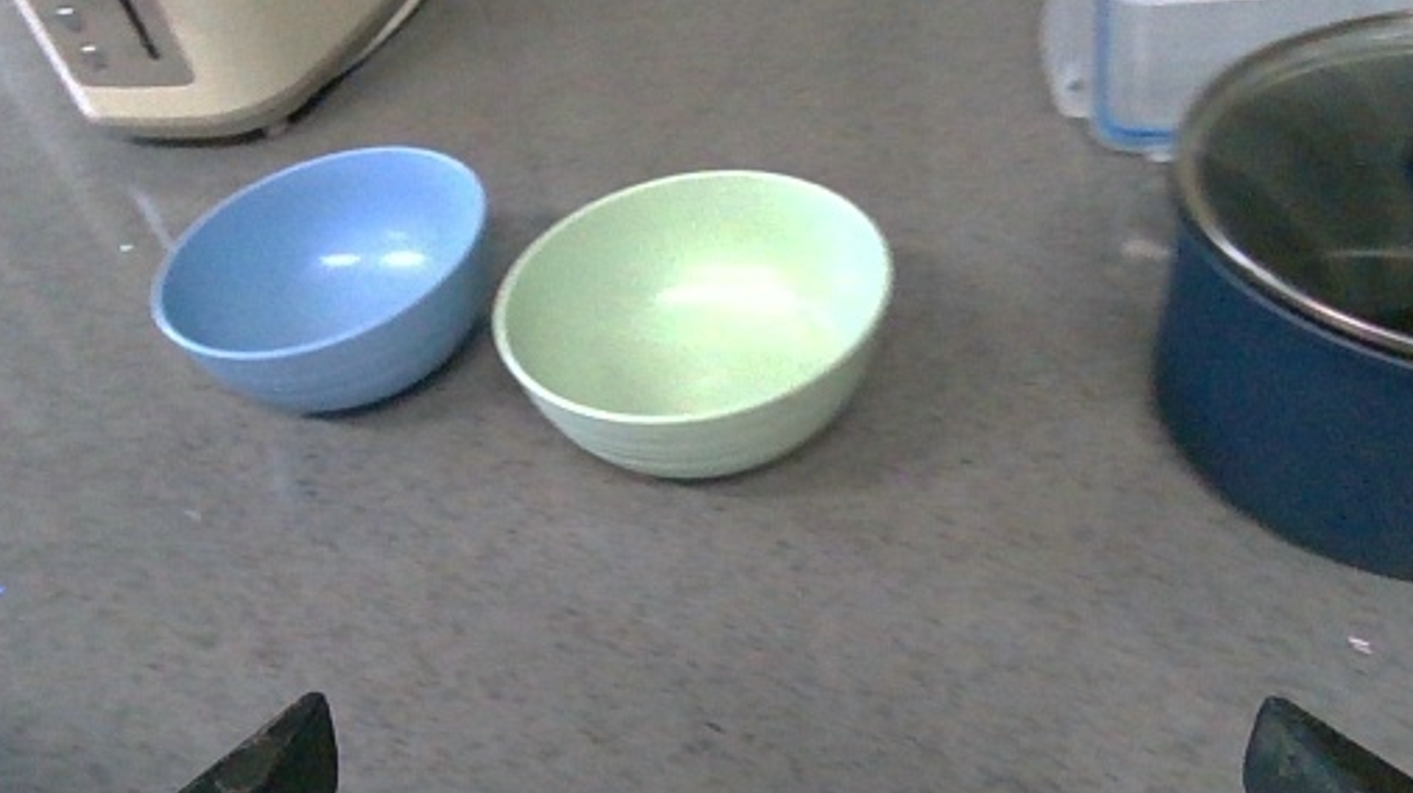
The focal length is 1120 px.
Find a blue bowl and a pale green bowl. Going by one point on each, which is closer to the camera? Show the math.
Blue bowl: pixel (325, 288), depth ≈ 47.8 cm
Pale green bowl: pixel (691, 322), depth ≈ 42.5 cm
Depths: 42.5 < 47.8
Closer to the camera: pale green bowl
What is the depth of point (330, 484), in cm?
41.5
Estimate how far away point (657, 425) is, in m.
0.327
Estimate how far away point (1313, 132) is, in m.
0.307
